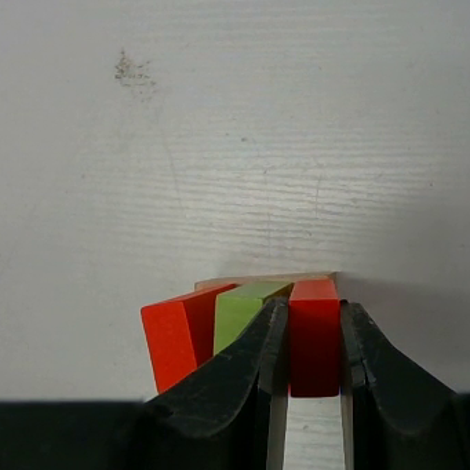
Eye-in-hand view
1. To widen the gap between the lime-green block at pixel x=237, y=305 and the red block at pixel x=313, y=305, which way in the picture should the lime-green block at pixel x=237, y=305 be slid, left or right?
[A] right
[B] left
[B] left
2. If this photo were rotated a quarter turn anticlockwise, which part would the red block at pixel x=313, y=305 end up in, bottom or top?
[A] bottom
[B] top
[B] top
